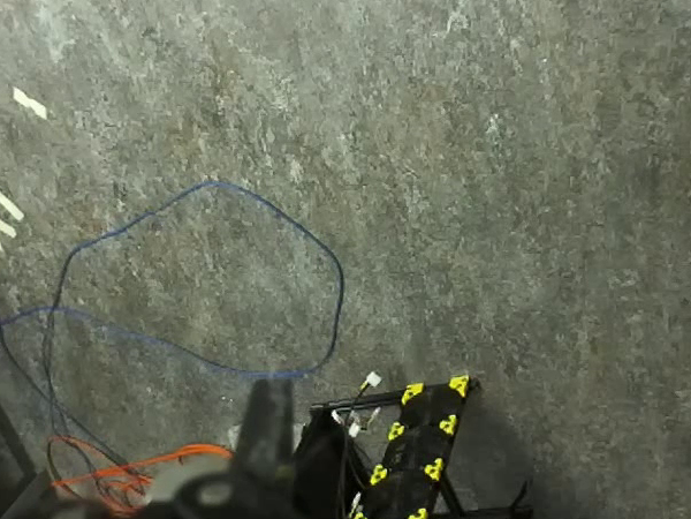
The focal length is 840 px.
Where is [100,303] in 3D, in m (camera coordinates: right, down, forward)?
(-0.561, 0.103, 1.940)

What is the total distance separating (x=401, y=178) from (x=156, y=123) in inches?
19.45

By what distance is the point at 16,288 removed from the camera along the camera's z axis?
6.586ft

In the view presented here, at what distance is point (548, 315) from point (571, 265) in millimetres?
115

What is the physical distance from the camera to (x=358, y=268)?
164.6cm

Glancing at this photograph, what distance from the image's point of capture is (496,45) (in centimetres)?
135.1

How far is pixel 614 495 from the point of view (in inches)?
66.96

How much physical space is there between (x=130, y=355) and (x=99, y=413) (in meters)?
0.248

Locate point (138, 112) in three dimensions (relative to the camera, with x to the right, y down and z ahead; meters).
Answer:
(-0.396, -0.281, 1.641)

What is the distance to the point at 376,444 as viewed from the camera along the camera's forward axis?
5.473 ft

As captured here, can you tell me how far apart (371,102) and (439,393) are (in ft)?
1.887

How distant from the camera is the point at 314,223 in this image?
163.1 centimetres

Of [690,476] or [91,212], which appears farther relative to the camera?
[91,212]

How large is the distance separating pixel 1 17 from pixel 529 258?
1.093 m

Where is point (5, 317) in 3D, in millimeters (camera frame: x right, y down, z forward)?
(-833, 144, 2074)

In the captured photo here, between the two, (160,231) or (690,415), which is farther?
(160,231)

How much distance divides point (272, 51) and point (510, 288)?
1.975 feet

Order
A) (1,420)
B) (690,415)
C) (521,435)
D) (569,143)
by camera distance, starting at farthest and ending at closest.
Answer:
(1,420) > (521,435) > (690,415) > (569,143)

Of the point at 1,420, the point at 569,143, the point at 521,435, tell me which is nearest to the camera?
the point at 569,143

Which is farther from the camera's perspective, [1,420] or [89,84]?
[1,420]

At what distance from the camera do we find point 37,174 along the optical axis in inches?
71.17

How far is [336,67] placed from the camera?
1459mm

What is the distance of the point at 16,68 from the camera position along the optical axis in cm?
168.8
